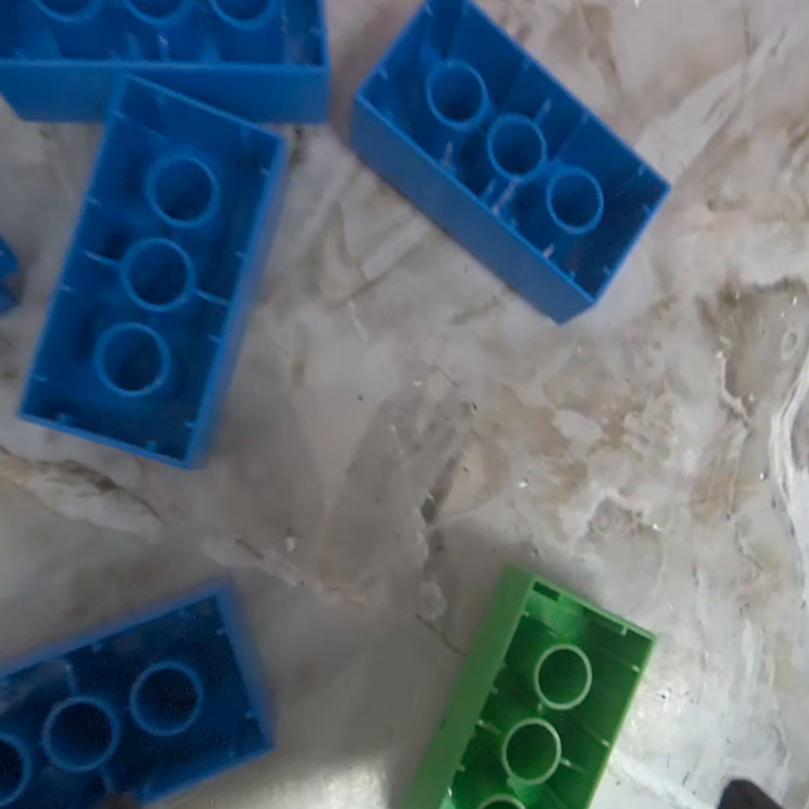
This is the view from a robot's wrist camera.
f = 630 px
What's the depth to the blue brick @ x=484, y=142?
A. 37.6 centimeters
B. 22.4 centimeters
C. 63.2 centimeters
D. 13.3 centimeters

D

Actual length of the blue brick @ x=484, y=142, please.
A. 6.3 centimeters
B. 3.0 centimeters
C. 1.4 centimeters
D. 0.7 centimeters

A

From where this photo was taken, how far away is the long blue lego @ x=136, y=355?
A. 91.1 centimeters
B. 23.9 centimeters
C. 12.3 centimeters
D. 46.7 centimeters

C

